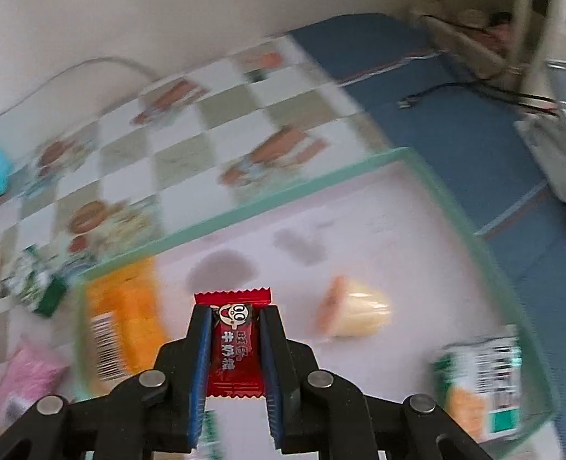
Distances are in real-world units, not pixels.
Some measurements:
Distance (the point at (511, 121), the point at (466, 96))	6.1 cm
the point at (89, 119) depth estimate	40.7 cm
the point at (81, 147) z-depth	37.8 cm
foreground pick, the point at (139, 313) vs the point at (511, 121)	the point at (139, 313)
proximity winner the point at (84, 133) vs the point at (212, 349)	the point at (212, 349)
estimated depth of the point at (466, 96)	32.4 cm
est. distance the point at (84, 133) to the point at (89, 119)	2.9 cm
